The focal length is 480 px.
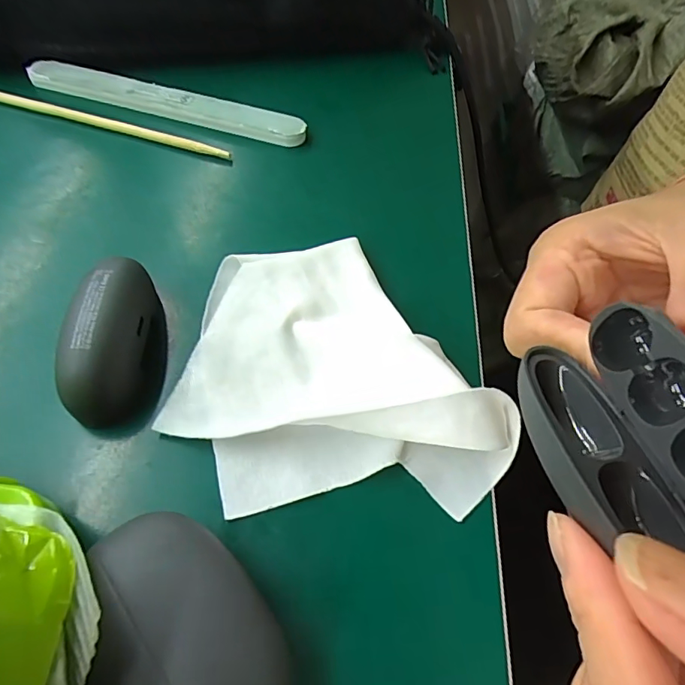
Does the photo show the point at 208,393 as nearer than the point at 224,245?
Yes

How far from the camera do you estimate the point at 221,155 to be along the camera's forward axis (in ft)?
0.871

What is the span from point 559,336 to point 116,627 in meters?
0.143

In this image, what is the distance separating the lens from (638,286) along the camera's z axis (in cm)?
17.7

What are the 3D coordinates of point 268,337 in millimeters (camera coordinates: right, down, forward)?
(-30, -2, 196)

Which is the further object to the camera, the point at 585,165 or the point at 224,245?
the point at 585,165

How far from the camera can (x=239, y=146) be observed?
0.278 metres

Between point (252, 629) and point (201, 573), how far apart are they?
2.0 cm

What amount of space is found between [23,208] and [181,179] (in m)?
0.076

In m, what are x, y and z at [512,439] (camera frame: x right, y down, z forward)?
(0.061, 0.035, 0.172)

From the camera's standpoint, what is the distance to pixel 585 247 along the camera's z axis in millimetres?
163

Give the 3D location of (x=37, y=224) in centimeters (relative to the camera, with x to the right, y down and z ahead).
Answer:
(-14.5, -5.6, 22.9)

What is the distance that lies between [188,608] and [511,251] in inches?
45.51

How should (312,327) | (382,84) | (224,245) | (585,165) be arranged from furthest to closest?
(585,165) > (382,84) > (224,245) > (312,327)

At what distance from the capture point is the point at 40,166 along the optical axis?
254 mm

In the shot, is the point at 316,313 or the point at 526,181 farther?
the point at 526,181

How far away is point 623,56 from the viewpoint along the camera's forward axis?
3.092 ft

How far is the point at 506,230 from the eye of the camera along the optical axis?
115.9cm

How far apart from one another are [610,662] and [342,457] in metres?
0.099

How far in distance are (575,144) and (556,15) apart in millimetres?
268

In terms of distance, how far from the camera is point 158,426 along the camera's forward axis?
0.173 metres

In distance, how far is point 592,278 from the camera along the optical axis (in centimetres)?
16.2

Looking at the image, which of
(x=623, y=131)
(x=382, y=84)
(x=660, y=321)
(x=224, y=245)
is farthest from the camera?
(x=623, y=131)
